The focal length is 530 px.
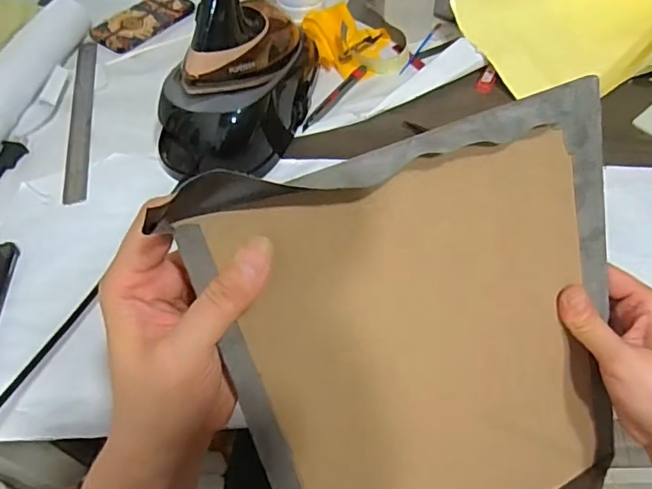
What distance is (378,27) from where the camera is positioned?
837 millimetres

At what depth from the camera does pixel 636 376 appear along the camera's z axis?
32.1 cm

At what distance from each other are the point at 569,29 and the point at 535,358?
1.863 ft

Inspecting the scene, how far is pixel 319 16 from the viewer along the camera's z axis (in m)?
0.79

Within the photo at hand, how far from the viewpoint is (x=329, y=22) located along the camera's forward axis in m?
0.79

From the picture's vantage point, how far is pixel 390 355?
30.8 cm

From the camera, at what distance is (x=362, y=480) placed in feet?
1.12

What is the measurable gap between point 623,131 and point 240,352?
642mm

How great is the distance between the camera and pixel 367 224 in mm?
273

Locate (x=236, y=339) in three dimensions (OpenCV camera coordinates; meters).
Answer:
(-0.043, 0.046, 0.270)

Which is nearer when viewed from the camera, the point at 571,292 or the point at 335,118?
the point at 571,292

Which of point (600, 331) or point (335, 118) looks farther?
point (335, 118)

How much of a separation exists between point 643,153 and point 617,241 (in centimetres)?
13.4

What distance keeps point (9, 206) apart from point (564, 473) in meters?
0.64

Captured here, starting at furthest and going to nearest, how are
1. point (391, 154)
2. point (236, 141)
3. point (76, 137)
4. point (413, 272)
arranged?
1. point (76, 137)
2. point (236, 141)
3. point (413, 272)
4. point (391, 154)

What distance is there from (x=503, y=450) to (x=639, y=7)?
0.71 meters

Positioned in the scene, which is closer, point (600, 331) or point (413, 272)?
point (413, 272)

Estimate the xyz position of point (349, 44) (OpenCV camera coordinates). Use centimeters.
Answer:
(3.6, -30.4, 78.6)

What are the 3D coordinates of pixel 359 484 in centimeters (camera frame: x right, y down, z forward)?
(2.2, 14.7, 34.2)

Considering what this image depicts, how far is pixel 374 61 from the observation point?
2.540 feet

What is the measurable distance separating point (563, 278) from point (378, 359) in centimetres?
13.5

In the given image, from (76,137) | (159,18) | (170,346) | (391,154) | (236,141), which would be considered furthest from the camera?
(159,18)

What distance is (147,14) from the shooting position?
0.85 m
